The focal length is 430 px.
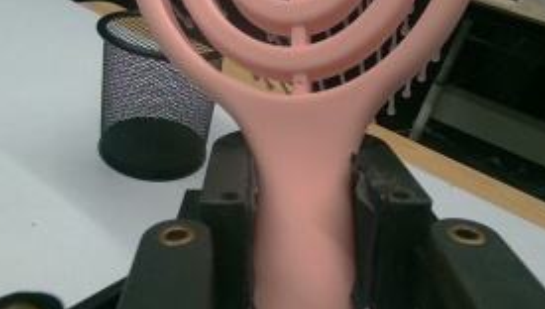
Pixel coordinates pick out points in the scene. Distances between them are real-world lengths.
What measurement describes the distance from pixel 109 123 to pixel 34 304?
0.256 meters

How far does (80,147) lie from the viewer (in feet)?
1.050

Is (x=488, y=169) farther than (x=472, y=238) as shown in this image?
Yes

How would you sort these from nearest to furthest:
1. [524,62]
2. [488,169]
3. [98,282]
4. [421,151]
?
[98,282] < [421,151] < [524,62] < [488,169]

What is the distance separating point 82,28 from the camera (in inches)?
20.42

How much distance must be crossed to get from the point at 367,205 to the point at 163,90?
217mm

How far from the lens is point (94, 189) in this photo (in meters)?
0.285

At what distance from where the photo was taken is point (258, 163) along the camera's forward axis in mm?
91

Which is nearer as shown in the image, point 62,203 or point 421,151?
point 62,203

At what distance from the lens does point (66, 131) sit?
13.05 inches

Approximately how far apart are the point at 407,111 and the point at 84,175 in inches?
72.67

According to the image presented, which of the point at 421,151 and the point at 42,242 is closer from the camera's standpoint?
the point at 42,242

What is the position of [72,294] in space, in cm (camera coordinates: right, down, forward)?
(-10.2, 7.1, 21.6)

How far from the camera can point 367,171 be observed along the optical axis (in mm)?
85

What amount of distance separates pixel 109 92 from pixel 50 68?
17.2 centimetres

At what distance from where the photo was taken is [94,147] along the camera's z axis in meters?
0.325

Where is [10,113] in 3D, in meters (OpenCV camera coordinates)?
(-0.208, -0.032, 0.333)

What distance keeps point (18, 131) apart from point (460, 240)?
333 millimetres

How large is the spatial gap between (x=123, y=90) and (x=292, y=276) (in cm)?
22.6

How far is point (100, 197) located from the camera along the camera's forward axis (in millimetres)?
281

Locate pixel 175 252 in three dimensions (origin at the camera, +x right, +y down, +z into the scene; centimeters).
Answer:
(-1.5, 1.5, 6.6)

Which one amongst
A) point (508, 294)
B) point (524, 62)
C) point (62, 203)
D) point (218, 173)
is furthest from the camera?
point (524, 62)

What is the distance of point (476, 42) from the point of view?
155.5 cm
